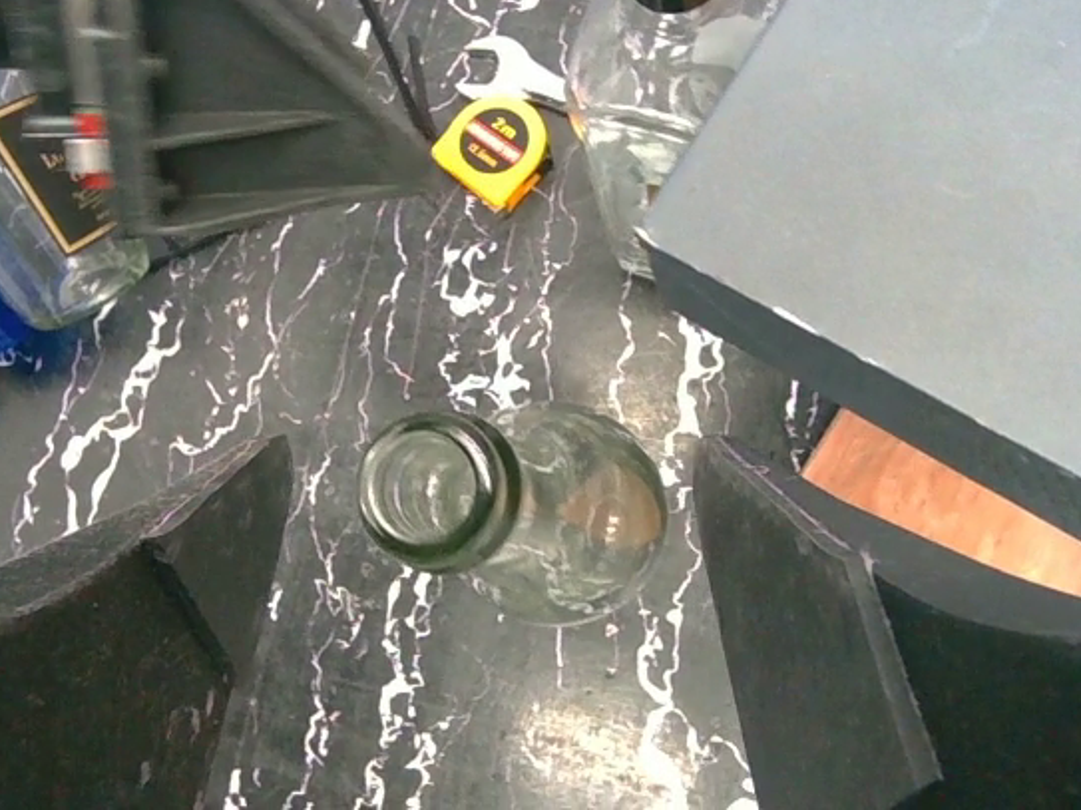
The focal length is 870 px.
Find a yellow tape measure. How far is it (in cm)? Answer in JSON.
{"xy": [502, 150], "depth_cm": 47.7}
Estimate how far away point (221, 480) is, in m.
0.12
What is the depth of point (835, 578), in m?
0.09
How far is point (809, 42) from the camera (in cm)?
16.2
